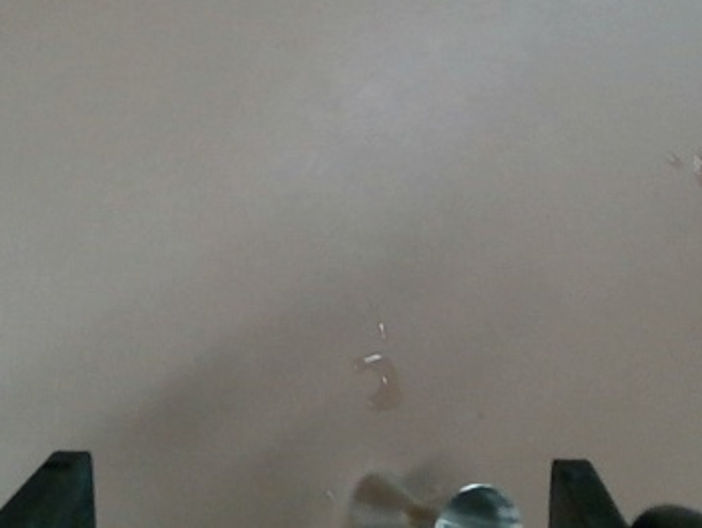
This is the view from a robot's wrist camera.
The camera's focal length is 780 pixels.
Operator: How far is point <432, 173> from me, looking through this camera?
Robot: 55 cm
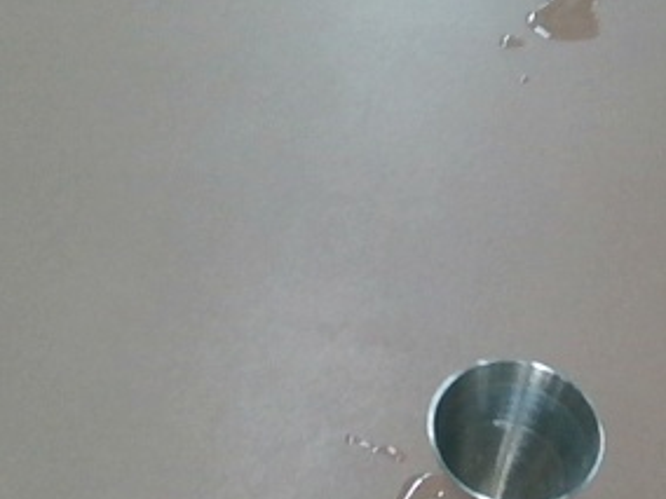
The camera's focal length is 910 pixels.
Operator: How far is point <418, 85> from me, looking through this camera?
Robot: 55 cm
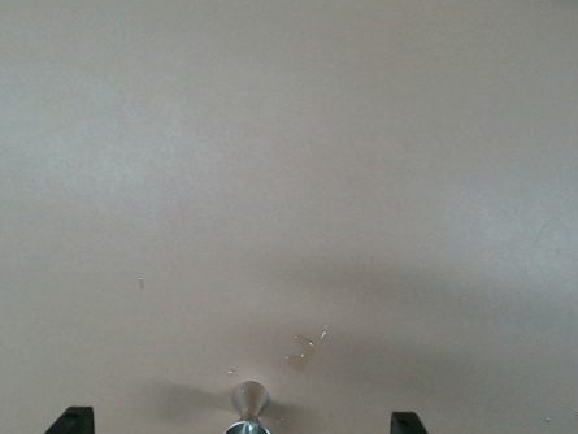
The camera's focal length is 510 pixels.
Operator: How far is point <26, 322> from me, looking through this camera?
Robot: 54 cm
